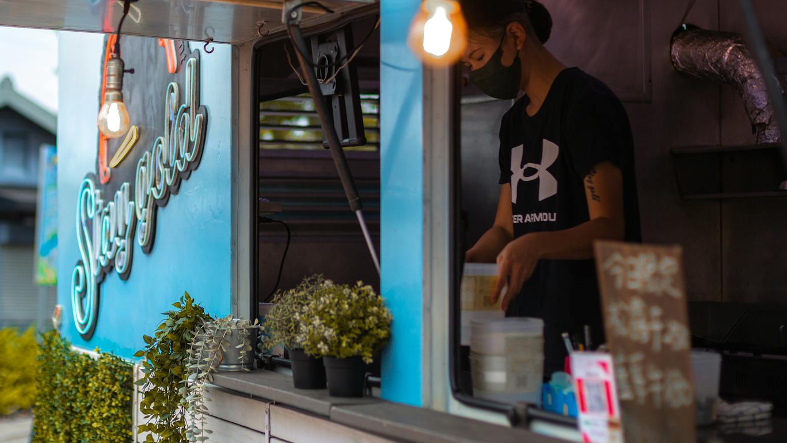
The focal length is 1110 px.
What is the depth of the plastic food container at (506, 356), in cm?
325.6
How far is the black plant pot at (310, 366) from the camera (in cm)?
388.9
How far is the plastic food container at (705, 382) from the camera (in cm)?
290.6
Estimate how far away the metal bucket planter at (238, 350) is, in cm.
464.1
